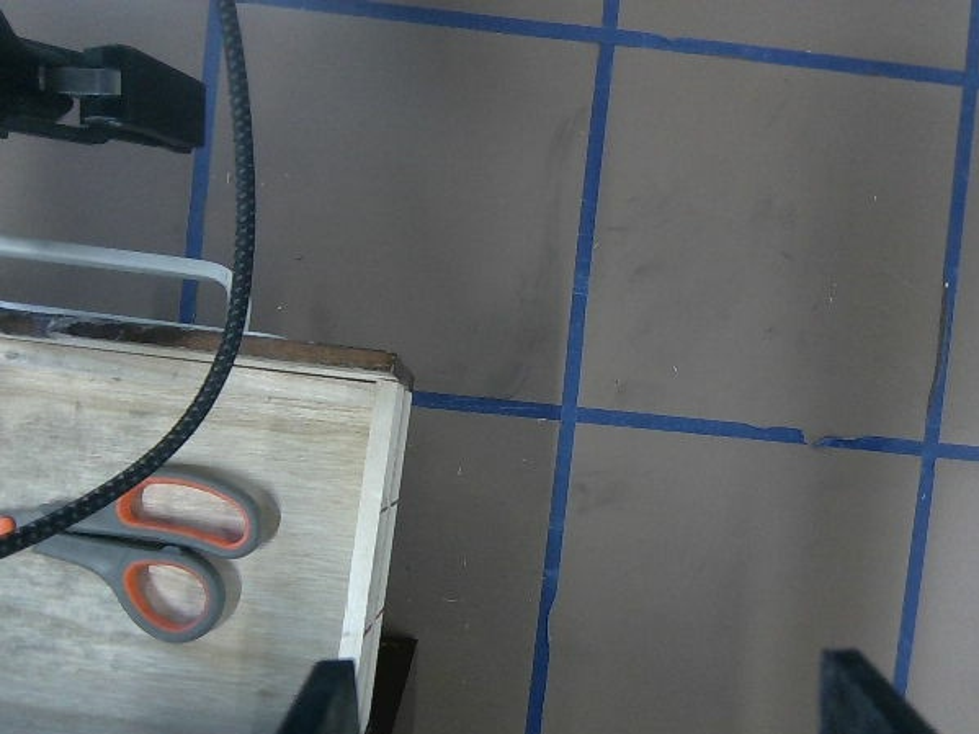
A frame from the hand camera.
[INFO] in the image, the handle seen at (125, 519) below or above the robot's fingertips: above
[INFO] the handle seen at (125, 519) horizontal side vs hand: left
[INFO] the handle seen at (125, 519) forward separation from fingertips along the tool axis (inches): 7.7
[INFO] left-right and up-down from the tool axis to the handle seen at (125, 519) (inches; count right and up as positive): [-8.0, -0.9]
